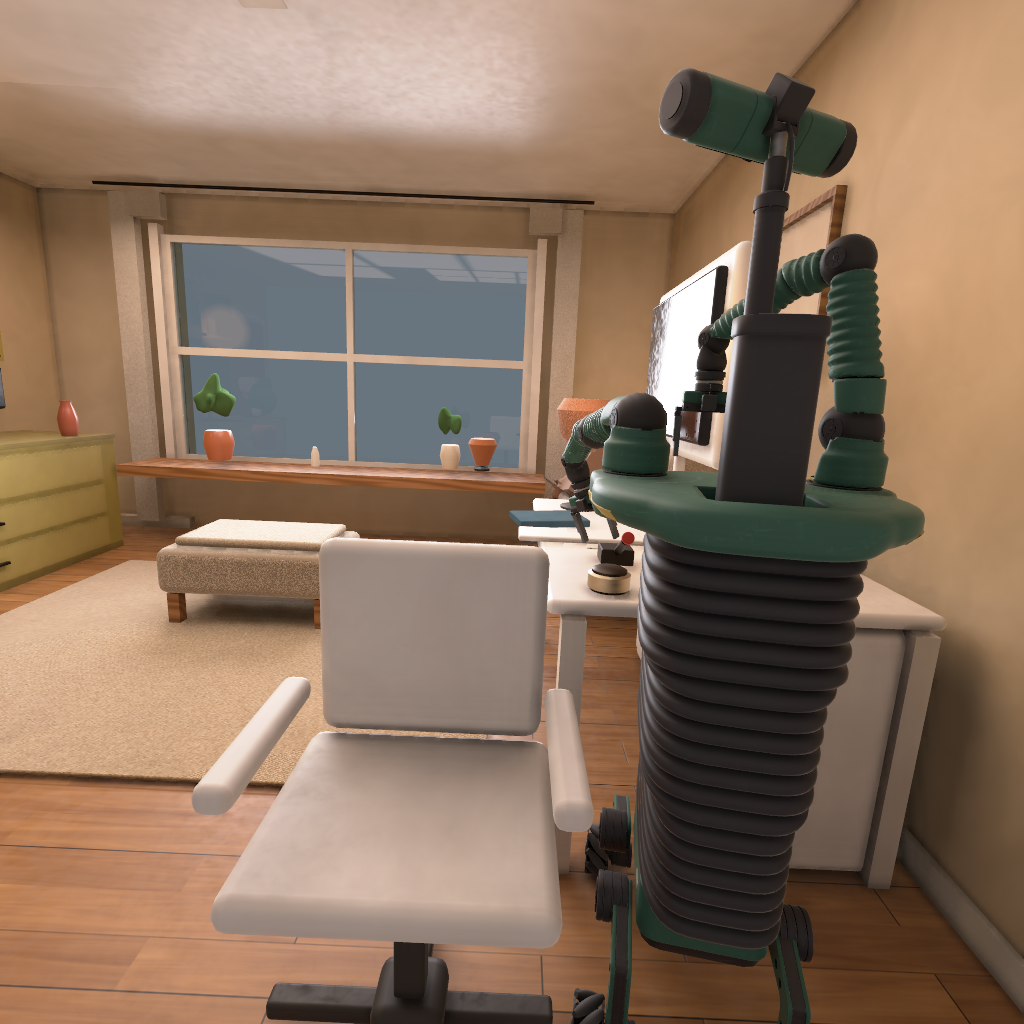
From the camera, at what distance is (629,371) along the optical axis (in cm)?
471.4

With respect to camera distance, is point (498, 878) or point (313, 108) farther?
point (313, 108)

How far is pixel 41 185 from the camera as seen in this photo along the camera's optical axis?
14.572ft

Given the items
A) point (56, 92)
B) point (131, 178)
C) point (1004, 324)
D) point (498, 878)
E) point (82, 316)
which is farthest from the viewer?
point (82, 316)

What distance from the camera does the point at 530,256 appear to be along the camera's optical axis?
4372 millimetres

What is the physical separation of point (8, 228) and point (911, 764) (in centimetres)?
621.0

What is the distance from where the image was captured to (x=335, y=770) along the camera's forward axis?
3.657 feet

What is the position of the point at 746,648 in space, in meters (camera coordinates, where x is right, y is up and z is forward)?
(0.365, -0.212, 0.885)

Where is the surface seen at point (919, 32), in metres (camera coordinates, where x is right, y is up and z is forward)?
(1.229, 1.446, 1.717)

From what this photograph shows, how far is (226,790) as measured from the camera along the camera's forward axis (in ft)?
2.771

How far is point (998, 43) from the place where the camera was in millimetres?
1423

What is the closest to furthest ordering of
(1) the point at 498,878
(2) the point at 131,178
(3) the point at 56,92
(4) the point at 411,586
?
(1) the point at 498,878 < (4) the point at 411,586 < (3) the point at 56,92 < (2) the point at 131,178

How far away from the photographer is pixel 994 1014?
1.218 m

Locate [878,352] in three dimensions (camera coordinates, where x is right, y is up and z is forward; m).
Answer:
(0.660, 0.287, 1.024)

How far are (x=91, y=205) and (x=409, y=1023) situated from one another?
576.5 centimetres

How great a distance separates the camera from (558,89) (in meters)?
2.736

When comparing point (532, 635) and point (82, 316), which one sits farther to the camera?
point (82, 316)

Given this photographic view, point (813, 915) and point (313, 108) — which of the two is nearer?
point (813, 915)

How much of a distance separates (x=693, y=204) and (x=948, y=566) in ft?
11.076

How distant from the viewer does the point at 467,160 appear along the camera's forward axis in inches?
142.42

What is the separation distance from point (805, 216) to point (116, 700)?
3.372 m

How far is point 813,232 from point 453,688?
2262mm

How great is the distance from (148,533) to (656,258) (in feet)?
15.493
